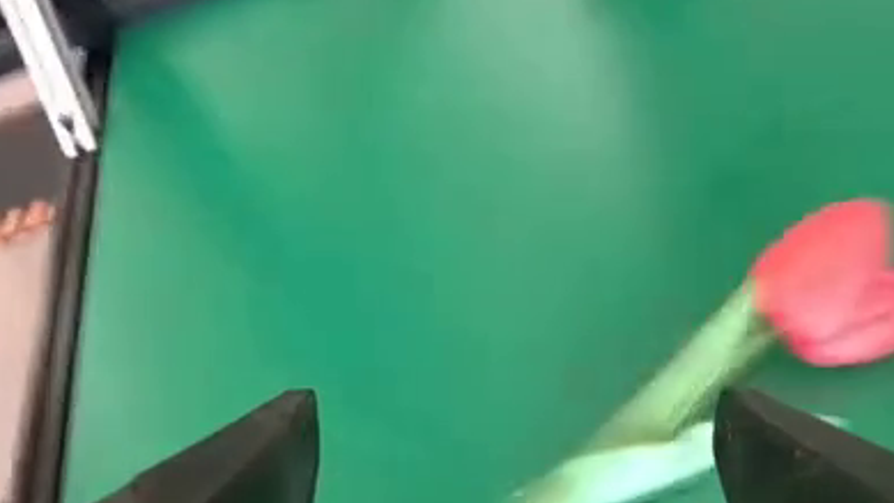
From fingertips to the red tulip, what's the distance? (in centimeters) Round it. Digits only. 16
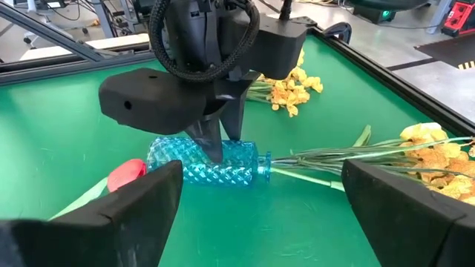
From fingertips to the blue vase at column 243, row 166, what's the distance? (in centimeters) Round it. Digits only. 15
